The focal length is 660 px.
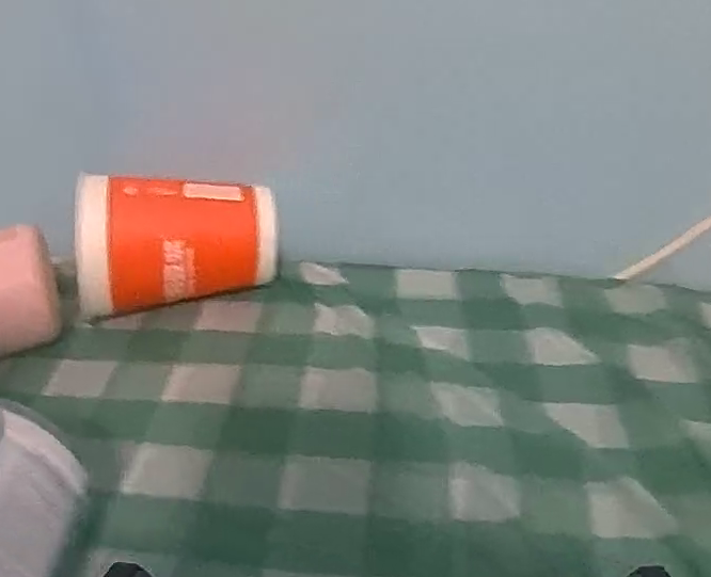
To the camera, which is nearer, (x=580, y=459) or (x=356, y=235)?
(x=580, y=459)

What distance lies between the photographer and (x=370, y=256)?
429mm

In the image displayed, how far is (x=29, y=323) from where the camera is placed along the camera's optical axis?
33.2 cm

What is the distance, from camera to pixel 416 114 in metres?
0.378

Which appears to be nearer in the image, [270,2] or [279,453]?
[279,453]

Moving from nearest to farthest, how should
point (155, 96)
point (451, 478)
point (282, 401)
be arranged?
point (451, 478) → point (282, 401) → point (155, 96)

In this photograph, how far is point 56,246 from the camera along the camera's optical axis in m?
0.455

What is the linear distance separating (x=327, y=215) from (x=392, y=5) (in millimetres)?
140

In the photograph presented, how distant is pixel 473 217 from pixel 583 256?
76 mm

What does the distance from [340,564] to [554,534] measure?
86 mm

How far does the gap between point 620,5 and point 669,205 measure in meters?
0.129

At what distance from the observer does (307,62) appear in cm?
37.1

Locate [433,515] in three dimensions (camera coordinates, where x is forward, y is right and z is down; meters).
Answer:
(0.251, 0.031, 0.090)

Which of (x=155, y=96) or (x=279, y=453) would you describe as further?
(x=155, y=96)

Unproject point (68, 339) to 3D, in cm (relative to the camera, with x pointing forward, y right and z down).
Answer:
(36.4, -17.0, 2.5)

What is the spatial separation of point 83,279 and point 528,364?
0.788 ft

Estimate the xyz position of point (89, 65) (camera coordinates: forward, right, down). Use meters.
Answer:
(0.383, -0.169, -0.148)

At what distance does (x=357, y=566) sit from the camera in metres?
0.231

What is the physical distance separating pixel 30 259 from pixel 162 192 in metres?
0.082

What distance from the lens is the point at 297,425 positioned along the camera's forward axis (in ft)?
0.984

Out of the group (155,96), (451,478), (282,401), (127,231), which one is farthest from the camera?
(155,96)

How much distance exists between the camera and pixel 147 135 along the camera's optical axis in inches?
15.93

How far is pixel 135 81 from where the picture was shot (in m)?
0.386
